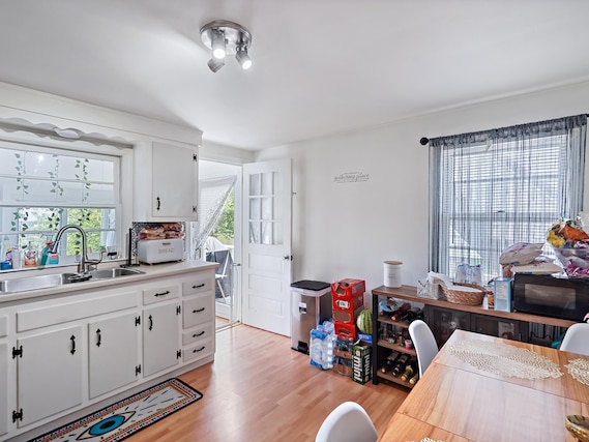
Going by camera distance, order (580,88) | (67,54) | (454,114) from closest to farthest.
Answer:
(67,54)
(580,88)
(454,114)

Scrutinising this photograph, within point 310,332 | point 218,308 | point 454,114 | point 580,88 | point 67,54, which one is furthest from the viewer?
point 218,308

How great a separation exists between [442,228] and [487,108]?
1017 millimetres

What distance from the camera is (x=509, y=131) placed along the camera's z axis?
2.25 m

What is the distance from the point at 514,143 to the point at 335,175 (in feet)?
5.27

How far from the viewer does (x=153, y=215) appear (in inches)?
113

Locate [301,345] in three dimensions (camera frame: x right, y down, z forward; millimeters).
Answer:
(78, 1315, 3202)

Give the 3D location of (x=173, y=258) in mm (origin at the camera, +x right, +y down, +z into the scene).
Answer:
(-1207, 372, 3035)

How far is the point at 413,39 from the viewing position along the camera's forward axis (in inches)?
61.1

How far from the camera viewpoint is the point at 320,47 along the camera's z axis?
161 cm

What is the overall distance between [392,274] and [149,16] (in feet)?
7.89

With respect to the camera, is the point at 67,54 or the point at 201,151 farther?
the point at 201,151

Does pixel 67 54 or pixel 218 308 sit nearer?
pixel 67 54

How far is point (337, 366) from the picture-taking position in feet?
9.17

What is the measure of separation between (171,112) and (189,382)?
2346mm

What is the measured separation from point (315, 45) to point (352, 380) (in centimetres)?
258

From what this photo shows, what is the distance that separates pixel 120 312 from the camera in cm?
232

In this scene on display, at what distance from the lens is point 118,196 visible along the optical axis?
304 centimetres

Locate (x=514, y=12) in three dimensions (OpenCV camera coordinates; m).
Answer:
(1.00, -0.94, 1.36)

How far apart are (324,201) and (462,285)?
5.29 ft

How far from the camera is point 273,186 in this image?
3.70m

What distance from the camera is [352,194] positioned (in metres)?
3.19

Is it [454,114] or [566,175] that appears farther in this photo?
[454,114]
